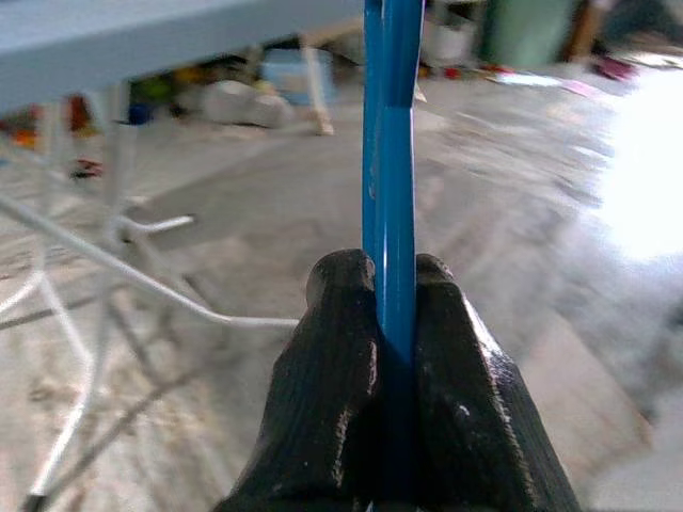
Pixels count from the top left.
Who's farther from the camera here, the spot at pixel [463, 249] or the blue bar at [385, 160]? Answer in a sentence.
Depth comparison of the spot at pixel [463, 249] and the blue bar at [385, 160]: the farther is the spot at pixel [463, 249].

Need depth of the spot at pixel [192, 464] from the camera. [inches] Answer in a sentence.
The spot at pixel [192, 464] appears at a camera distance of 32.0 in.

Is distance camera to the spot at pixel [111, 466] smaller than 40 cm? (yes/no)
No

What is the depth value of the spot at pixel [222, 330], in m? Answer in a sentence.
In this image, the depth of the spot at pixel [222, 330] is roughly 1.020 m.

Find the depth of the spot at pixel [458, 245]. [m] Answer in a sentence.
From where the picture was taken, the spot at pixel [458, 245] is about 1.215 m away.

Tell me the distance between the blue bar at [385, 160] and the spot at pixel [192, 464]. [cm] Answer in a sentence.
The straight-line distance between the blue bar at [385, 160] and the spot at pixel [192, 464] is 88.9 cm.

